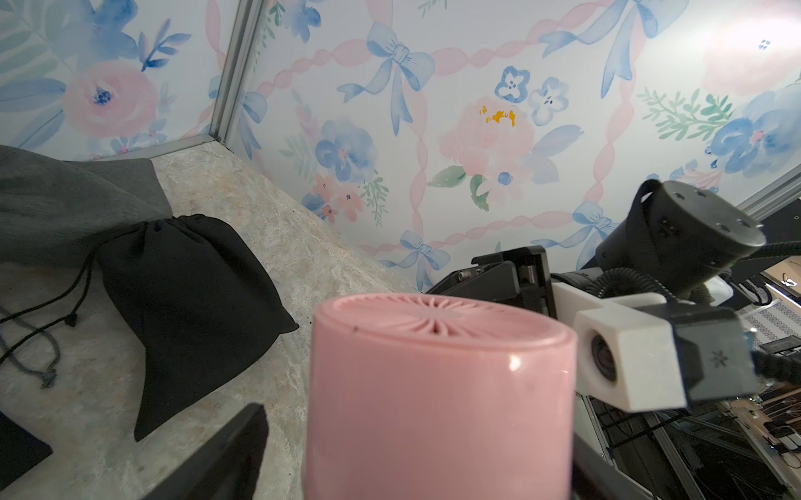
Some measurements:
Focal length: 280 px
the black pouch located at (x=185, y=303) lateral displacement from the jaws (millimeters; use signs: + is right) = -216
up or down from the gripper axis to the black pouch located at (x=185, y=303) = down
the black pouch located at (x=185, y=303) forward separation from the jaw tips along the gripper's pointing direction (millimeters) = 174
